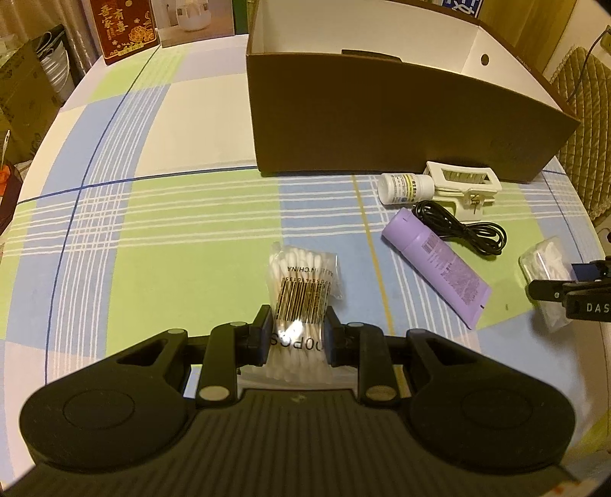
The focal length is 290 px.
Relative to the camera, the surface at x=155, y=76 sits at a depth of 33.5 centimetres.
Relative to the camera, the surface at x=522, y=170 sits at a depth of 25.0 centimetres.
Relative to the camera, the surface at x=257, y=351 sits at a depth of 10.0 centimetres.
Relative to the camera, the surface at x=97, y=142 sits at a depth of 27.2 centimetres.
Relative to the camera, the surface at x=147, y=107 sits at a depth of 30.0 centimetres.
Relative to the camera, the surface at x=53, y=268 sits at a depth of 20.0 centimetres.
